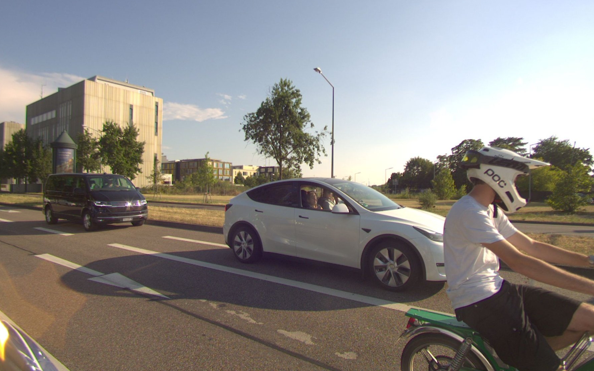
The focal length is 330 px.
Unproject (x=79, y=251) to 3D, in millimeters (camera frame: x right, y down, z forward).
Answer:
(-5028, 1494, 7655)

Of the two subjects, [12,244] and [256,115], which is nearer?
[12,244]

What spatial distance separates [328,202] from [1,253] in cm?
742

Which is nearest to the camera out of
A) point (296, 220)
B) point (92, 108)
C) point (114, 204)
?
point (296, 220)

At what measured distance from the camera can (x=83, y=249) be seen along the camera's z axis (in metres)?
7.91

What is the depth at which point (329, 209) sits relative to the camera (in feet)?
18.1

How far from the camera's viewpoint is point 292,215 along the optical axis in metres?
5.66

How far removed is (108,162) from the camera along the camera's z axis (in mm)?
43917

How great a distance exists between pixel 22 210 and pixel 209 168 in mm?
16246

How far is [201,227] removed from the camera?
11002 millimetres

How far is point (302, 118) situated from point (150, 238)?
841 inches

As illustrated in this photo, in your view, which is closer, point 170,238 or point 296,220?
point 296,220

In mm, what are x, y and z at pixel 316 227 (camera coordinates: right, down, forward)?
(312, 656, 5342)

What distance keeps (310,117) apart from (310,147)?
283 cm

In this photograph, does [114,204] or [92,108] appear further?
[92,108]

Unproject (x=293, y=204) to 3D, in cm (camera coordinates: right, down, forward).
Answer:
(-5, 33, 577)

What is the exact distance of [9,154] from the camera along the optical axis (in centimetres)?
6744

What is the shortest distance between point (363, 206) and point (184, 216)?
11.0 metres

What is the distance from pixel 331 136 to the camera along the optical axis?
1125 inches

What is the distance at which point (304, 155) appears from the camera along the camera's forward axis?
29.0 m

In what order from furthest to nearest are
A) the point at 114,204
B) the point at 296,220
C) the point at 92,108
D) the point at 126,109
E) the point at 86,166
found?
1. the point at 126,109
2. the point at 92,108
3. the point at 86,166
4. the point at 114,204
5. the point at 296,220

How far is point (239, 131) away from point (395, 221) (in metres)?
24.9

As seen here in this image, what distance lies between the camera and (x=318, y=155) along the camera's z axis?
29.3 m
